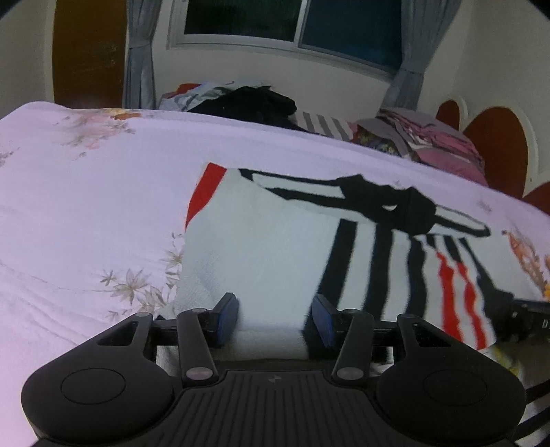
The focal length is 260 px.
How much further from the lens than the small white knit sweater at <275, 248> is pixel <308, 123>?
a. 69.0 centimeters b. 340.6 centimeters c. 117.5 centimeters d. 200.1 centimeters
c
Out of the lilac floral sheet at <86, 206> and pixel <101, 129>, which one is the farther away?
a. the lilac floral sheet at <86, 206> b. pixel <101, 129>
b
Please estimate how far pixel <130, 125> lies from pixel <76, 321>.
a. 19.2 centimeters b. 10.3 centimeters c. 35.7 centimeters
c
Can you tell if pixel <404, 286> is more than 40 centimeters away from the camera?
a. Yes b. No
b
Give the depth of pixel <76, 321> relative to the camera.
a. 13.7 centimeters b. 23.6 centimeters
a
Quick one: pixel <131, 383> or pixel <489, 228>, which is farther out from the camera?
a. pixel <131, 383> b. pixel <489, 228>
b
